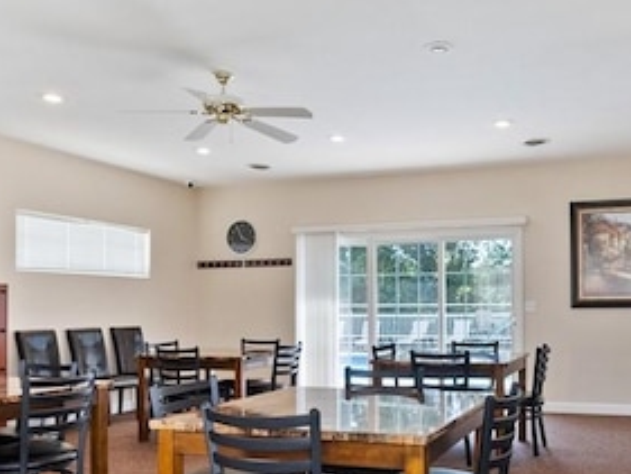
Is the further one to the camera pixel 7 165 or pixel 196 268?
pixel 196 268

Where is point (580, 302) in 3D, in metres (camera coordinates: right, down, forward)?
(2.83, 0.69, 6.74)

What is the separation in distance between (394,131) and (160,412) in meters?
3.67

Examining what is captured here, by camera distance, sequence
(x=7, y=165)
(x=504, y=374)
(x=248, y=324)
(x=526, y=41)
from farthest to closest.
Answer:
(x=248, y=324) → (x=7, y=165) → (x=504, y=374) → (x=526, y=41)

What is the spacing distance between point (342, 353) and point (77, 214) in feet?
10.5

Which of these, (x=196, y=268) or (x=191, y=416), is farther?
(x=196, y=268)

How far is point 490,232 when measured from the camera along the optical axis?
286 inches

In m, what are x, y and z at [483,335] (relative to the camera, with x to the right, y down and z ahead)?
(1.91, 1.12, 7.29)

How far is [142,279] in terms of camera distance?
8.19m

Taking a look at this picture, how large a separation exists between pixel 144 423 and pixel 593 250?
4.71m

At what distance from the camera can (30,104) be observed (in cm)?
565

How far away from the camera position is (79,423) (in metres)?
3.62

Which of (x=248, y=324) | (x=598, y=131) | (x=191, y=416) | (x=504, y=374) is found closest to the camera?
(x=191, y=416)

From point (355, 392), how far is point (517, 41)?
2.23 meters

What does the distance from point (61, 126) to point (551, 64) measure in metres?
4.15

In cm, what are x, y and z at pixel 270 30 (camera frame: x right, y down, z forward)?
(-21, -113, 395)

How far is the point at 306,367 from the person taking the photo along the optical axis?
8158mm

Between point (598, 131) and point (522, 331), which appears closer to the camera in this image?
point (598, 131)

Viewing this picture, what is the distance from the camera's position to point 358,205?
8069 millimetres

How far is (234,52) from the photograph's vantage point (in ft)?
14.1

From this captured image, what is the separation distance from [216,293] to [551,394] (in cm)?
441

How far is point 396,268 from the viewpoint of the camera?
786 cm

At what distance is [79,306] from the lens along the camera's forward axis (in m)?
7.32
